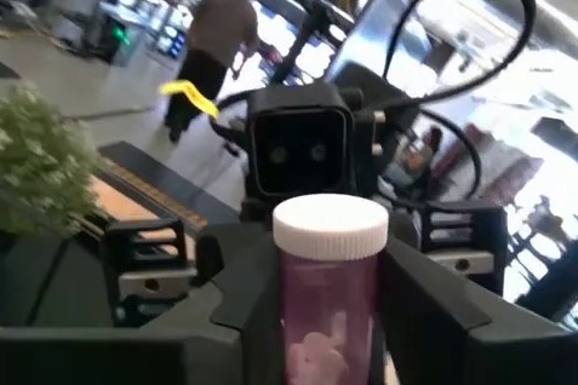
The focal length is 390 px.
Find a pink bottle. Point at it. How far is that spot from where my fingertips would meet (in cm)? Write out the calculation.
Where the fingertips would meet: at (324, 253), depth: about 11.0 cm
Pink bottle: at (328, 224), depth: about 8.5 cm
Forward = object depth - fingertip depth = 8.5 - 11.0 = -2.5 cm
Right of the fingertips: about -0.1 cm
Down from the fingertips: about -1.1 cm
Straight-line distance = sqrt(forward^2 + right^2 + down^2) = sqrt((-2.5)^2 + (-0.1)^2 + (-1.1)^2) = 2.7 cm
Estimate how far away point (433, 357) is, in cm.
6.9
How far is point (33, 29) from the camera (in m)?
3.765
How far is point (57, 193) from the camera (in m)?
0.408
